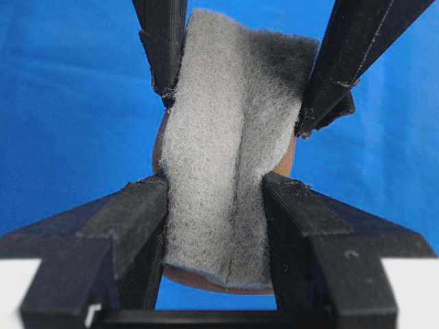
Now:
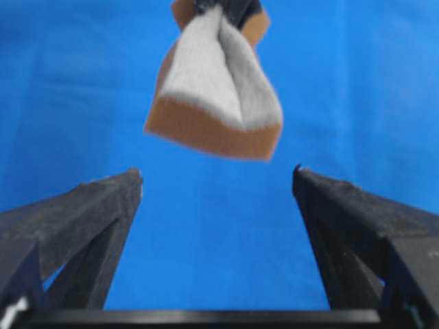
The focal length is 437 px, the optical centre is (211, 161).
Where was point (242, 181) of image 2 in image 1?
hidden
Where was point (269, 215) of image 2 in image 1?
hidden
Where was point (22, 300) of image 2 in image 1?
on the gripper
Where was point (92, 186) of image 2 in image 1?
on the gripper
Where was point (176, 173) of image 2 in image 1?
hidden
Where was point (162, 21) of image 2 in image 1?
out of view
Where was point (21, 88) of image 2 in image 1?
out of view
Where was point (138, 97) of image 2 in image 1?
[134, 86]
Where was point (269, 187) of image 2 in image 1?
hidden
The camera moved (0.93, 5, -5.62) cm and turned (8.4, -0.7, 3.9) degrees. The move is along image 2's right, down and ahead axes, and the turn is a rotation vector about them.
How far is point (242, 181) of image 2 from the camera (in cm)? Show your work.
Same point in image 1: hidden, so can't triangulate
Depth: about 34.1 cm
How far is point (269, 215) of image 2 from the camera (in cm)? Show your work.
Same point in image 1: hidden, so can't triangulate
Depth: about 33.1 cm
